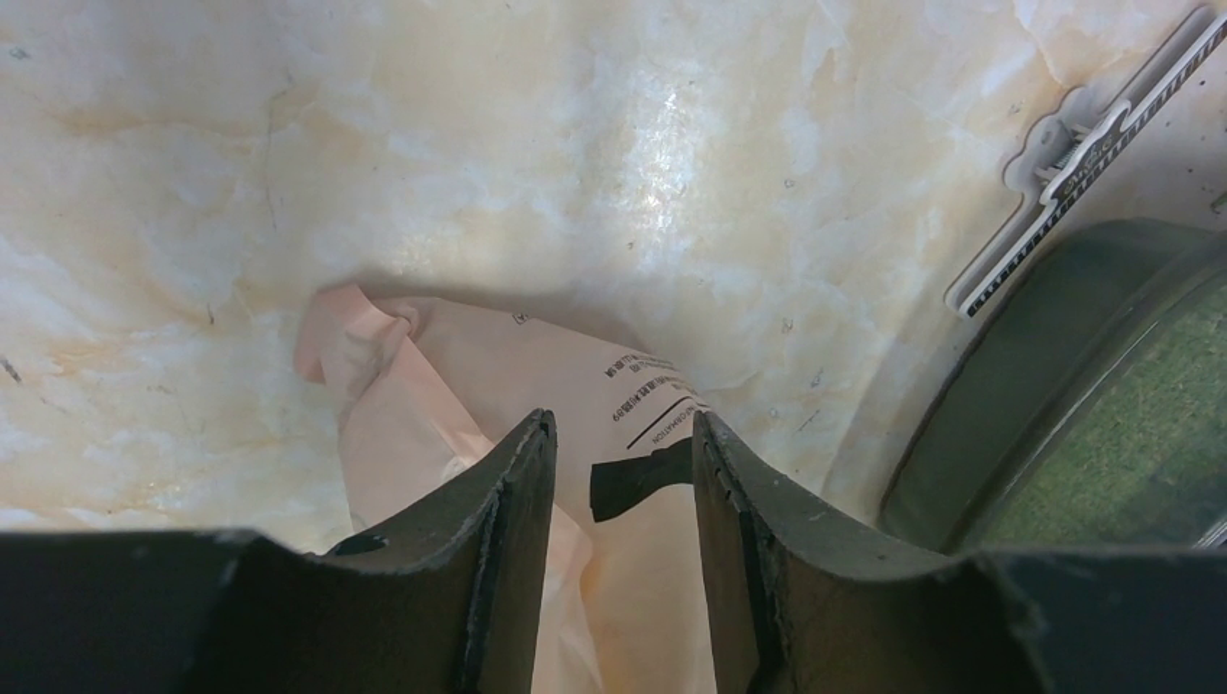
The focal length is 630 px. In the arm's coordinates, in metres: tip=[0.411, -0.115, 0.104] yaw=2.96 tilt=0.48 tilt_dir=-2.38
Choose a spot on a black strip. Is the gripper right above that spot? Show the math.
Black strip: at (653, 422)
Going straight down, the gripper lands at: (551, 290)
Error right in the picture: about 0.015 m
Error up in the picture: about -0.016 m
Picture right, in the arm's axes = (cos(yaw), sin(yaw)) = (cos(2.96), sin(2.96)) = (-0.984, 0.181)
Picture up, in the arm's axes = (-sin(yaw), cos(yaw)) = (-0.181, -0.984)
Move = error right * picture right + error up * picture up = 0.015 * (-0.984, 0.181) + (-0.016) * (-0.181, -0.984) = (-0.012, 0.018) m
New position = tip + move = (0.411, -0.115) + (-0.012, 0.018) = (0.399, -0.097) m
Length of the move = sqrt((-0.012)^2 + 0.018^2) = 0.022 m
Lined up (within 0.02 m)? 0.022 >= 0.02, so no
